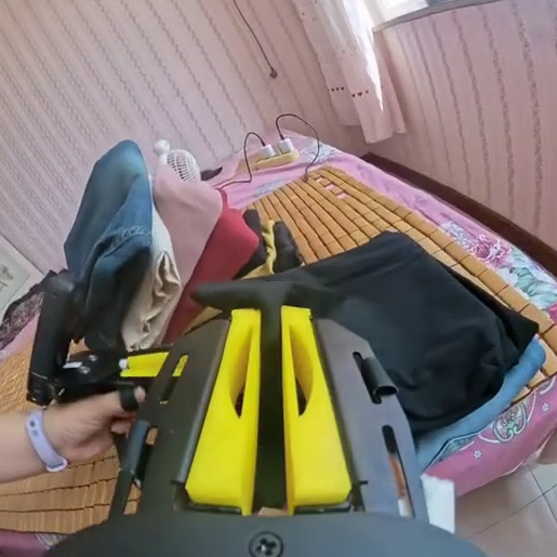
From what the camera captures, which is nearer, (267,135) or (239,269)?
(239,269)

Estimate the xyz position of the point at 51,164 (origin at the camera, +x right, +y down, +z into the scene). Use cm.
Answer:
(-188.4, -100.4, 204.0)

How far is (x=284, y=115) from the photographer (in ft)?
7.58

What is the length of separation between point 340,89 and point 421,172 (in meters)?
0.87

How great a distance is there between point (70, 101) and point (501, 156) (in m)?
2.87

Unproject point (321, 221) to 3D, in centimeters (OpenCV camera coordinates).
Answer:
(12.1, -16.1, 84.0)

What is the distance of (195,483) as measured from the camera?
0.06 meters

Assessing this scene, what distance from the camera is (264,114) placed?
89.72 inches

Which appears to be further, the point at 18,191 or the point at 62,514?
the point at 18,191

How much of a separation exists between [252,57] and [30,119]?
6.069 feet

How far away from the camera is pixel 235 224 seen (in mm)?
571

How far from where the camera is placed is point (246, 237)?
0.59 meters

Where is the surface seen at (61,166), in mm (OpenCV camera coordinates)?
(-1798, -988, 2073)

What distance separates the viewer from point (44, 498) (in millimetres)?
461

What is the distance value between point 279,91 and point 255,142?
46.8cm

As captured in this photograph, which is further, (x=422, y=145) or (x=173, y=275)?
(x=422, y=145)

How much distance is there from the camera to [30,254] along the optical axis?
2.36m

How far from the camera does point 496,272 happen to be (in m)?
0.40

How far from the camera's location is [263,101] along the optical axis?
7.302 feet

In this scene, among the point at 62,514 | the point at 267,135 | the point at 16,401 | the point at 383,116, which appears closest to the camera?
the point at 62,514

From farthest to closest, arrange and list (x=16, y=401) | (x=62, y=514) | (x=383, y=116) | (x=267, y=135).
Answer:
(x=267, y=135)
(x=383, y=116)
(x=16, y=401)
(x=62, y=514)

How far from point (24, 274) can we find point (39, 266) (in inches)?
9.00

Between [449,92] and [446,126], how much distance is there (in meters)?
0.22
